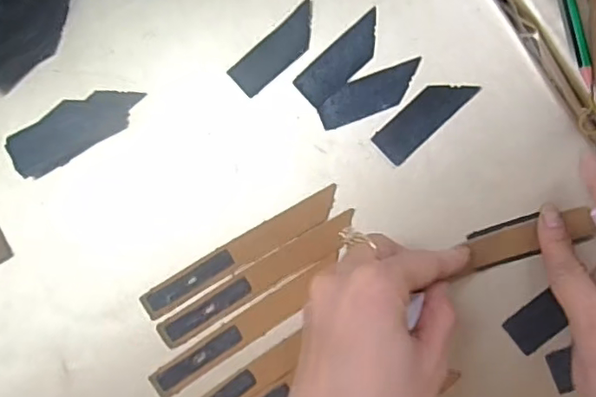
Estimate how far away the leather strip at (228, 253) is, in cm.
32.3
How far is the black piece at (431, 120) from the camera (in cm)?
32.6
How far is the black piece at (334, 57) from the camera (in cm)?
33.1
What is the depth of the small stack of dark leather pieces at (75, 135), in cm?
33.4
